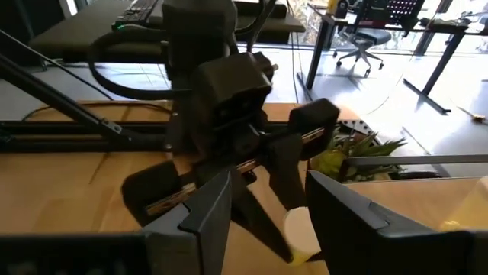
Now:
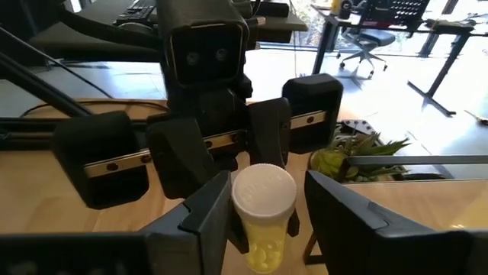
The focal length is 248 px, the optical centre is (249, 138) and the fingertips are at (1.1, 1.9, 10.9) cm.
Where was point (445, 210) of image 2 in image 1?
[440, 206]
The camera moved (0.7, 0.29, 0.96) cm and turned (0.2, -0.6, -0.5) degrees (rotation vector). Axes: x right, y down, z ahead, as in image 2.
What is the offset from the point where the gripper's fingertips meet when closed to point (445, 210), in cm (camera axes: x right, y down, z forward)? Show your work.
In image 1: (440, 206)
Lens distortion: small
With the camera's turn undone = (440, 206) rotated by (-0.2, 0.6, 0.5) degrees = (444, 209)
Shift in x = 444 - 445 = -1 px, too small to triangulate
Depth ≈ 21.8 cm
Right of the camera ≈ 17.5 cm
Down from the camera ≈ 6.4 cm
From the fingertips = (right, down, depth) - fingertips = (17.5, 6.4, 21.8) - (1.1, 1.9, 10.9) = (16.4, 4.5, 10.9) cm
Between the fingers? no
